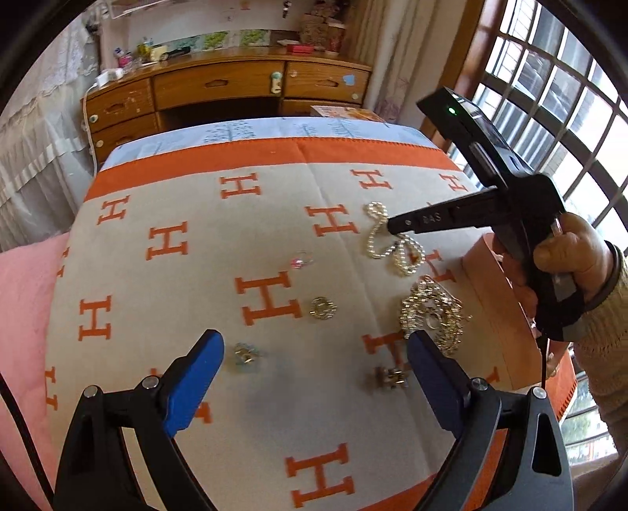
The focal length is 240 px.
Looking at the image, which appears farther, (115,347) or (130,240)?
(130,240)

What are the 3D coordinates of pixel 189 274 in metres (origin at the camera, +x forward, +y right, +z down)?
(0.196, -0.110, 0.007)

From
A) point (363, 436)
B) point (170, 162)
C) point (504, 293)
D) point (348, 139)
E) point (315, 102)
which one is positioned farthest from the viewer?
point (315, 102)

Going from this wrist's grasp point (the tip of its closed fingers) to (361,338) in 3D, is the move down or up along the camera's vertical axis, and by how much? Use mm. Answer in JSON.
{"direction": "down", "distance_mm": 23}

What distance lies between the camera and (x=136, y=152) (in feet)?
0.966

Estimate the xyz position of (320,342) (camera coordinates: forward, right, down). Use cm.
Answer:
(18.1, 0.6, 5.9)

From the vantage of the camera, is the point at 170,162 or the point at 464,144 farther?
the point at 170,162

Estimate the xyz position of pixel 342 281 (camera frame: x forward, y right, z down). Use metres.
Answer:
(0.214, 0.026, 0.013)

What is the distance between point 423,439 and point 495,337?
0.141 m

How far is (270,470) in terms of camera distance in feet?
0.400

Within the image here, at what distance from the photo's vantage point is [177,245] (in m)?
0.210

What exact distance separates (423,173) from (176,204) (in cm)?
36.5

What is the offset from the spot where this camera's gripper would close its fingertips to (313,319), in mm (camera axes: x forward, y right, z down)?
(60, 1, 7)

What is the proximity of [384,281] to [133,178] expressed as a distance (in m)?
0.353

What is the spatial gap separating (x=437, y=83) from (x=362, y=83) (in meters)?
0.303

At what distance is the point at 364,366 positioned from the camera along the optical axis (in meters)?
0.174

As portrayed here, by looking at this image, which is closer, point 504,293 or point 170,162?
point 504,293

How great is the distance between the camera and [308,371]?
16.7 centimetres

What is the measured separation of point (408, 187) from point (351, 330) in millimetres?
234

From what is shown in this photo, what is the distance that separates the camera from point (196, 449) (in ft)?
0.395

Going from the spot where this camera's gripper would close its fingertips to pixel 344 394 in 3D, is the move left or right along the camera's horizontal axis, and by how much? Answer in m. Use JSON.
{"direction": "right", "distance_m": 0.024}

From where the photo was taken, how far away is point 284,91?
730mm

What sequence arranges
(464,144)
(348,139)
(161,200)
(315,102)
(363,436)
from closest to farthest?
(464,144) → (363,436) → (161,200) → (348,139) → (315,102)

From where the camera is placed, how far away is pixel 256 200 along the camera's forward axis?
0.839 ft

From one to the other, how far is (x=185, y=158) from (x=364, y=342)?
329mm

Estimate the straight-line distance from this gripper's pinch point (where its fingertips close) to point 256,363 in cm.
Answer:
6.5

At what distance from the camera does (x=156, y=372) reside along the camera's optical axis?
5.71 inches
